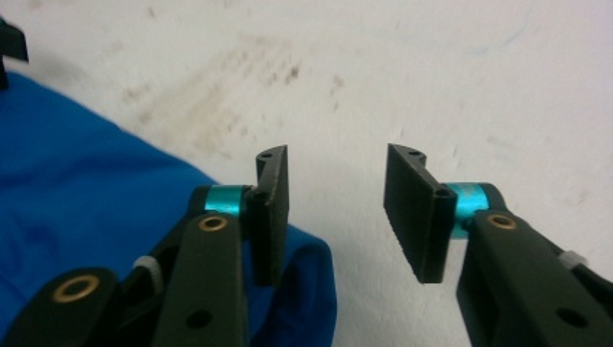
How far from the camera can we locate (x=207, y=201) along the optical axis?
85 mm

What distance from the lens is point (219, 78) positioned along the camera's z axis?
220 millimetres

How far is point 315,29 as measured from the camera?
0.773ft

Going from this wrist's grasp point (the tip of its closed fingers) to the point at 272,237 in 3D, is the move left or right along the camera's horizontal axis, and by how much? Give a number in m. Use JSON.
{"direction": "left", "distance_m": 0.017}

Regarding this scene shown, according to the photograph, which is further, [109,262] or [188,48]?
[188,48]

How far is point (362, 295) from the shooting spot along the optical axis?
0.422 feet

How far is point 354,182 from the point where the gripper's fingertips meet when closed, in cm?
4.8

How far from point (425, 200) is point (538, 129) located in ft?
0.396

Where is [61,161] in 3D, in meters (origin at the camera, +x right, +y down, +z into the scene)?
(-0.134, -0.006, 0.171)

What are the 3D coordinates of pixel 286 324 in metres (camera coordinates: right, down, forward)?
(-0.006, 0.050, 0.103)

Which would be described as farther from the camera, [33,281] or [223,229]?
[33,281]

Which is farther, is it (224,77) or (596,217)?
(224,77)

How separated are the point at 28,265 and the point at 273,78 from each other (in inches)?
6.48

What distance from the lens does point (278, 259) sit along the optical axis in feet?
0.275

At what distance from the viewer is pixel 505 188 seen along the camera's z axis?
0.474ft

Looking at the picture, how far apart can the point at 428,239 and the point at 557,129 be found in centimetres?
12.8

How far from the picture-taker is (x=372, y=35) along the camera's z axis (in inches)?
8.72

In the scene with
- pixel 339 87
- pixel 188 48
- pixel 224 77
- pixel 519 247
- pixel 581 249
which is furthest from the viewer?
pixel 188 48

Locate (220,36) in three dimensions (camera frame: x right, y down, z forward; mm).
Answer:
(-68, -109, 250)

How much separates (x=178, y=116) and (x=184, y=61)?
5.9 centimetres

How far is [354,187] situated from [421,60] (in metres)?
0.103

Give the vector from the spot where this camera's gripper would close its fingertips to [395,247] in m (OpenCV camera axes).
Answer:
(0.030, 0.026, 0.025)

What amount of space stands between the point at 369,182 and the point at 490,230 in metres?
0.090

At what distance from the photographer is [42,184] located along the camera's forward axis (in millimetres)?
168

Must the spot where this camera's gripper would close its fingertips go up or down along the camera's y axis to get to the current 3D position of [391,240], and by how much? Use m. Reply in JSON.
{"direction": "down", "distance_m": 0.024}

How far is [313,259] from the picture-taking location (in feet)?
0.371

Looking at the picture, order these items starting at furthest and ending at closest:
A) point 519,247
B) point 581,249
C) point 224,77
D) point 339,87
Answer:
point 224,77 > point 339,87 > point 581,249 > point 519,247
